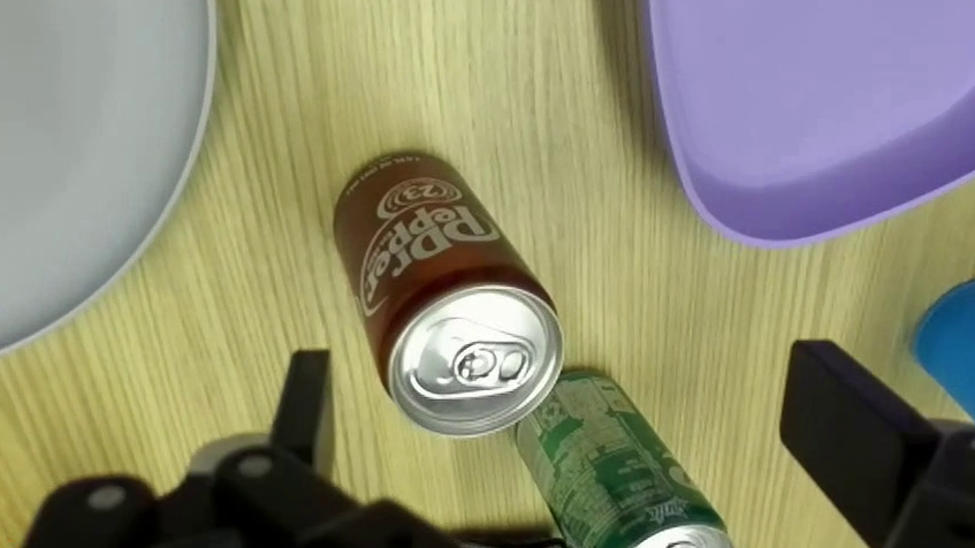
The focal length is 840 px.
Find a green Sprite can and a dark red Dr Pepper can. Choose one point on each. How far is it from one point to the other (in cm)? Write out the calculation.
Green Sprite can: at (618, 472), depth ≈ 33.2 cm
Dark red Dr Pepper can: at (424, 236), depth ≈ 26.2 cm
Offset in the image plane ≈ 11.8 cm
Depth offset = 33.2 - 26.2 = 7.0 cm
Total distance = √(offset in the image plane² + depth offset²) = √(11.8² + 7.0²) = 13.7 cm
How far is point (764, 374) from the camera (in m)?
0.420
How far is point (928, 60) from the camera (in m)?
0.348
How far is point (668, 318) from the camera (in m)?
0.390
